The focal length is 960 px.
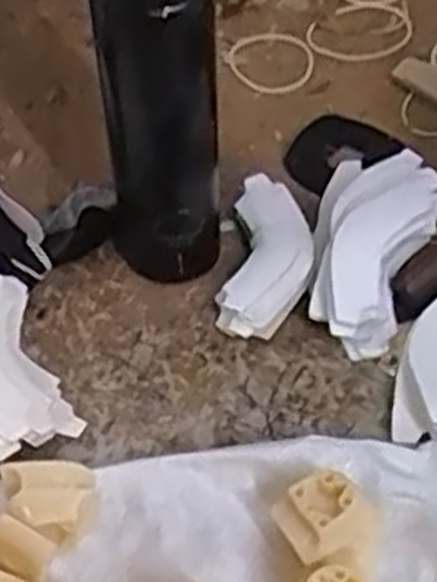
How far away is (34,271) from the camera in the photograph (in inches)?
24.42

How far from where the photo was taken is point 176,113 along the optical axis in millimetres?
545

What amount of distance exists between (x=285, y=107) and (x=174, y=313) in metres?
0.216

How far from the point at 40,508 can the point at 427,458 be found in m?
0.211

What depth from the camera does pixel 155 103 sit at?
0.536 metres

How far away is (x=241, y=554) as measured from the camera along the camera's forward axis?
0.496m

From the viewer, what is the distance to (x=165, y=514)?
19.96 inches

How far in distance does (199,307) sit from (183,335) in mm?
22

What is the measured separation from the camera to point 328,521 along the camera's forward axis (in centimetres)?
45.8

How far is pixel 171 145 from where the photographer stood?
56.2 centimetres

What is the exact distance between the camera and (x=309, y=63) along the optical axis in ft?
2.537

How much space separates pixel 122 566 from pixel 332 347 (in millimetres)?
184

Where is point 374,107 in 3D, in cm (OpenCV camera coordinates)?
(11.7, -13.5, 73.2)

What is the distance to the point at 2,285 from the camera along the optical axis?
23.54 inches

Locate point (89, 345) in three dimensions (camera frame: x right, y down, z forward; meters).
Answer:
(-0.079, 0.035, 0.598)

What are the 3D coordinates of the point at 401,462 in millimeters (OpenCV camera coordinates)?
(101, 95, 522)

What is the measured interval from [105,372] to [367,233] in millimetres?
183
